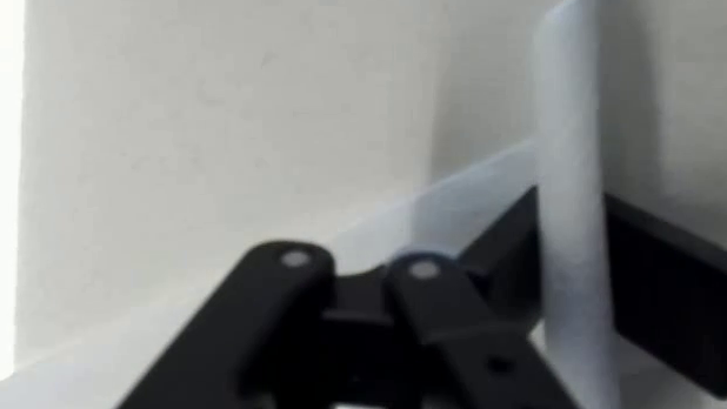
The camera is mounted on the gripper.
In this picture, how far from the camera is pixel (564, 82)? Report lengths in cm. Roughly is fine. 14
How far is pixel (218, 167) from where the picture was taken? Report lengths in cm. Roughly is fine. 17
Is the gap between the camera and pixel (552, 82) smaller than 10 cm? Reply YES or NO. NO.
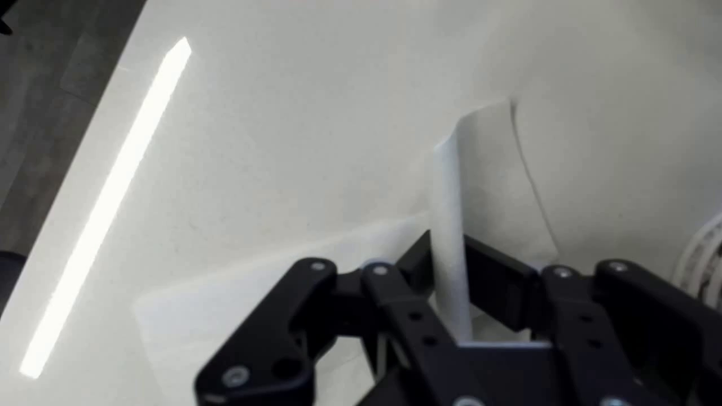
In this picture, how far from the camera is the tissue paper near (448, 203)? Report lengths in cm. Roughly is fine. 15
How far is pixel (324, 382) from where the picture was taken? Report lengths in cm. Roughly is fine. 18
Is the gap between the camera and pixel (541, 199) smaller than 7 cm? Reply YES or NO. NO.
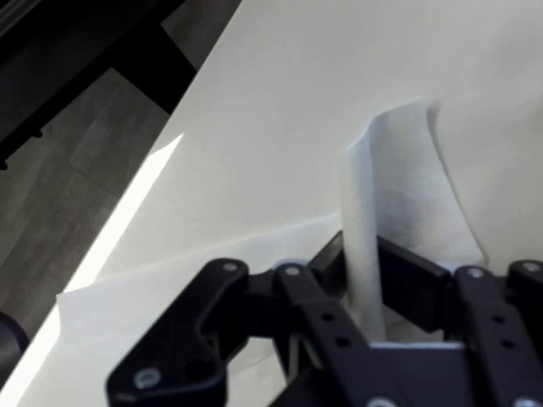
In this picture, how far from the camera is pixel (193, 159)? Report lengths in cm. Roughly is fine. 19
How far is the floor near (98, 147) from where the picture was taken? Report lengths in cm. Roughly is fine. 120
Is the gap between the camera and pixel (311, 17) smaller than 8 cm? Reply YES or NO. NO.
